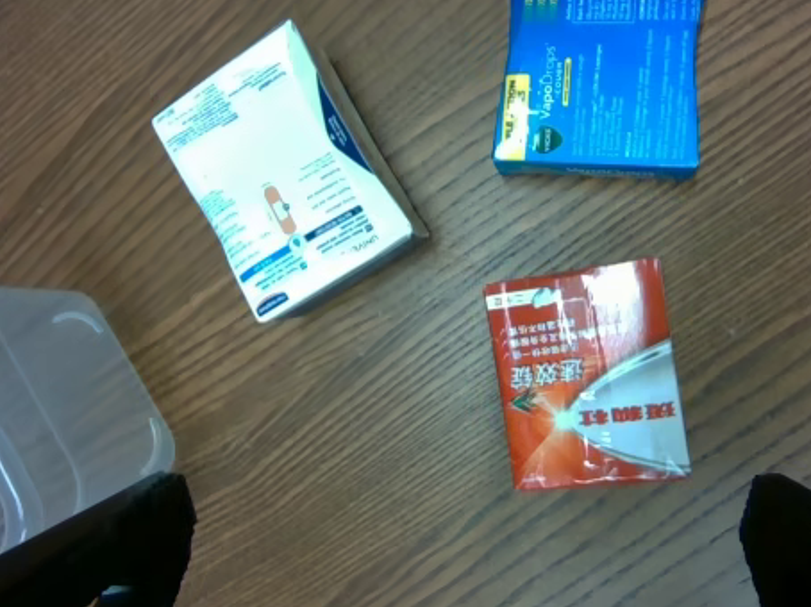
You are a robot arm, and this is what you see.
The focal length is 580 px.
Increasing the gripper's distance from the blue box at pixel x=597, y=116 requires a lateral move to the left.
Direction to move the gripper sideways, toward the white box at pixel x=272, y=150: left.
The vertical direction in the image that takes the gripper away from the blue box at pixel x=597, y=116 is down.
